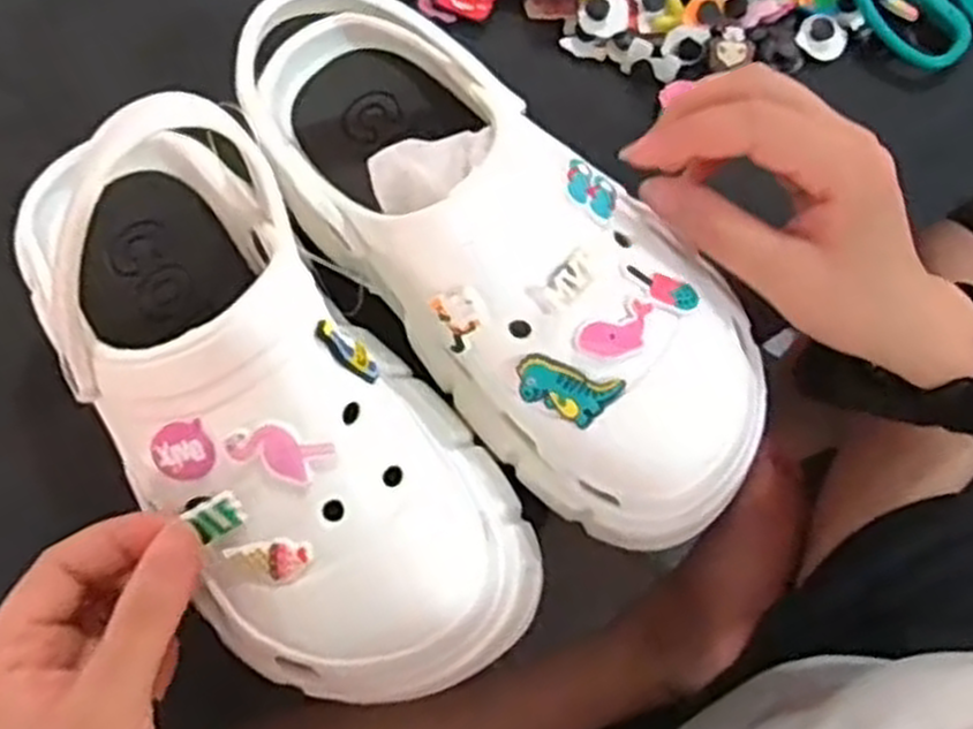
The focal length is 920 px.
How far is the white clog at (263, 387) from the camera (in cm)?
32.6
